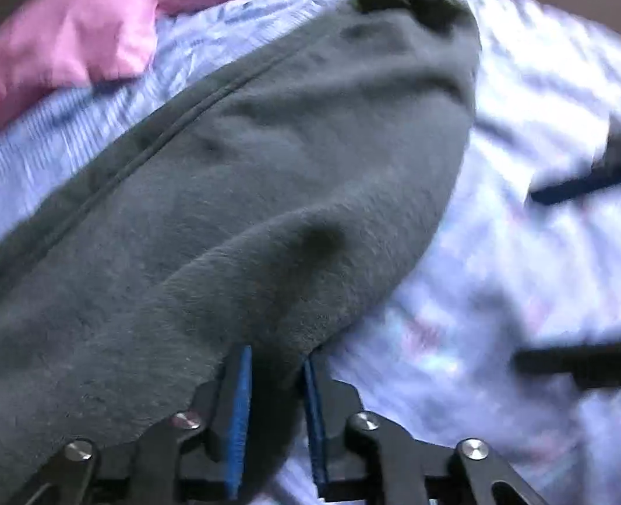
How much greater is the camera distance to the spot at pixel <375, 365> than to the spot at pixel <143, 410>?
2 inches
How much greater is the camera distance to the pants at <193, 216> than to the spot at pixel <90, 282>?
1 inch
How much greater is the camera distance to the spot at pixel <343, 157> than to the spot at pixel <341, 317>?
2 inches
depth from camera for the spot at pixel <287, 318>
5 inches
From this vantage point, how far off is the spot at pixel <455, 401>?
5 inches
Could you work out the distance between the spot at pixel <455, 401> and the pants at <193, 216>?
6 inches
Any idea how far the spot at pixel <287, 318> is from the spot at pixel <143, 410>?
2 inches
